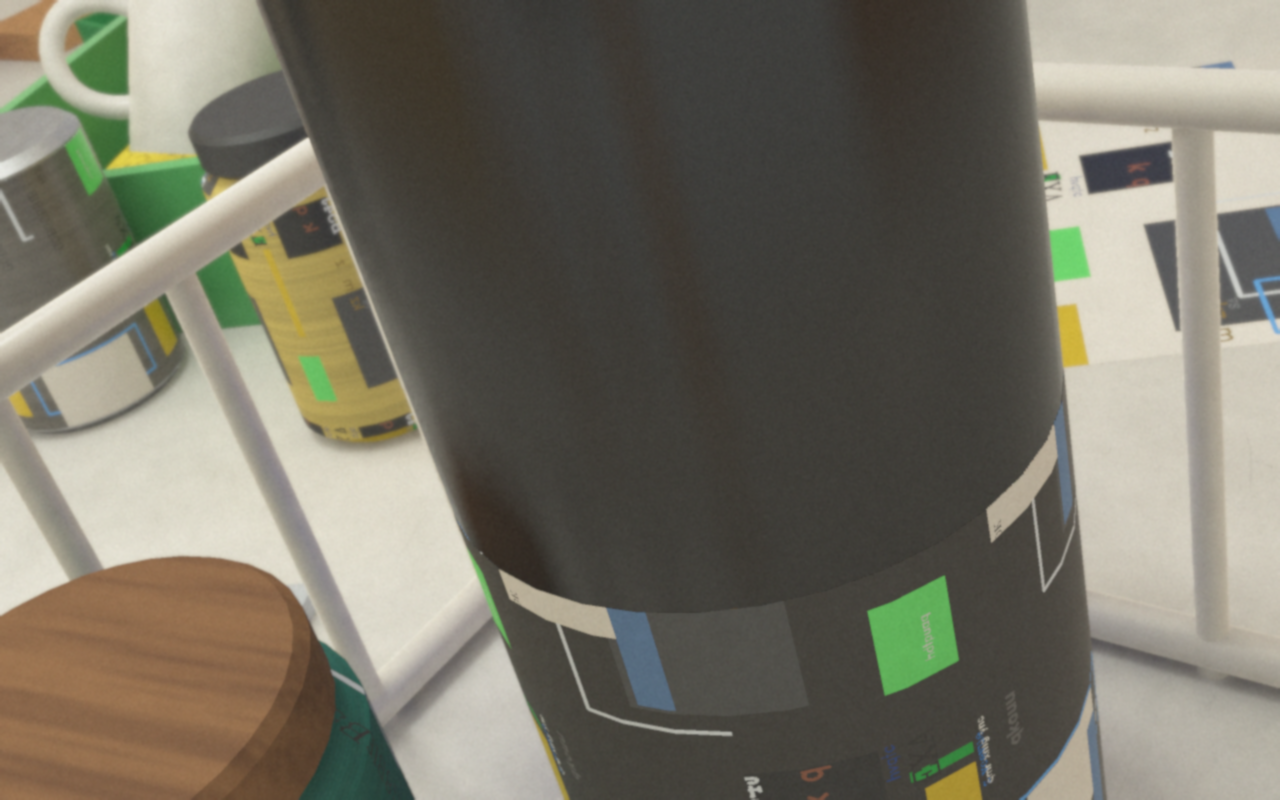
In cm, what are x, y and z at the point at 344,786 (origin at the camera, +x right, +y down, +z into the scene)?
(-4.4, 5.7, 22.1)

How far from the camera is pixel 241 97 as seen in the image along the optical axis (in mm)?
496

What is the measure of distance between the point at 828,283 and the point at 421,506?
1.145 feet

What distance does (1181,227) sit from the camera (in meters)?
0.29

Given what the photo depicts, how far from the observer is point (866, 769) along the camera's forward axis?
0.19 metres

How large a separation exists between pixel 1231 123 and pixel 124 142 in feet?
2.15

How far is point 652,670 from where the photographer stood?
7.33 inches

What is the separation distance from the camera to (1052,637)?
20.2 centimetres

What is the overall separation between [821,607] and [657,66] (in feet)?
0.23

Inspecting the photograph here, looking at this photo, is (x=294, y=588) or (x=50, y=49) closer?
(x=294, y=588)

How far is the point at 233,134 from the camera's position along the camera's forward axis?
0.47m

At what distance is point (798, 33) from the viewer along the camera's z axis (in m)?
0.14

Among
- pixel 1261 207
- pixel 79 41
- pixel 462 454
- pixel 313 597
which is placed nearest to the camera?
pixel 462 454

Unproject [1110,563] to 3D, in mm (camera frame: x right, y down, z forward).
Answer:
(123, 43, 392)

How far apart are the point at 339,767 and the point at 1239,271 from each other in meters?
0.37

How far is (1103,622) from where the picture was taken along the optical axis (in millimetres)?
360

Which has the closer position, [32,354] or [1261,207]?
[32,354]

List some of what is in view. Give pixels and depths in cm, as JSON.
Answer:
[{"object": "can", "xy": [57, 253], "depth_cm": 55.2}]
